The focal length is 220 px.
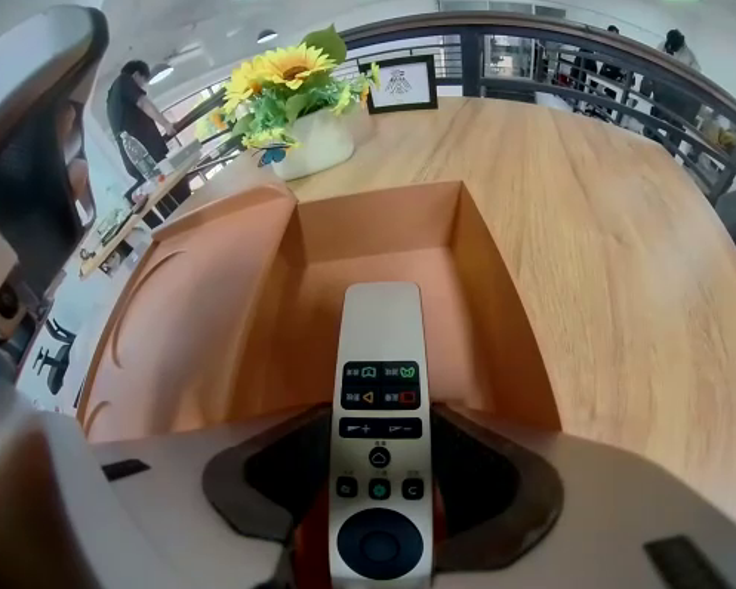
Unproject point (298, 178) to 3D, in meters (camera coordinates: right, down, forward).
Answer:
(-0.102, -0.167, 0.298)

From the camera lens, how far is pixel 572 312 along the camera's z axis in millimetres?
112

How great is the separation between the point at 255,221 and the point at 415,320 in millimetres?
107

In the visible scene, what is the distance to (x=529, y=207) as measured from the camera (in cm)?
16.8

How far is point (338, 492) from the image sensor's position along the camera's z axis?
0.073 meters

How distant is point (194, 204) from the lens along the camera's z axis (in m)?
0.387

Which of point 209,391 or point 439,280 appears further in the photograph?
point 439,280

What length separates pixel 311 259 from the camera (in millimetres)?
172

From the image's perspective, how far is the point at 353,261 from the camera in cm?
16.9

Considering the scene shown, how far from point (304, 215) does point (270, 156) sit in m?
0.128

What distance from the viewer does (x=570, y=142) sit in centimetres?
22.1

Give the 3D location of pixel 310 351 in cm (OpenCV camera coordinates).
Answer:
(-3.7, 3.6, 13.9)

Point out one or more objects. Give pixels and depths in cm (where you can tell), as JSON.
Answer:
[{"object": "orange-brown container", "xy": [252, 312]}, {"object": "slim white remote control", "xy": [378, 432], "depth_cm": 8.3}]

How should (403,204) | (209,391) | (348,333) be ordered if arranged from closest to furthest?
(209,391)
(348,333)
(403,204)

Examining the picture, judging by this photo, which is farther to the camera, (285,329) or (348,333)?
(285,329)

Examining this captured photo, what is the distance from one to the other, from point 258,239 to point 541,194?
246 millimetres

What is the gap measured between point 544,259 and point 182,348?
22.8 centimetres

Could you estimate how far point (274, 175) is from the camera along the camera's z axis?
0.335m
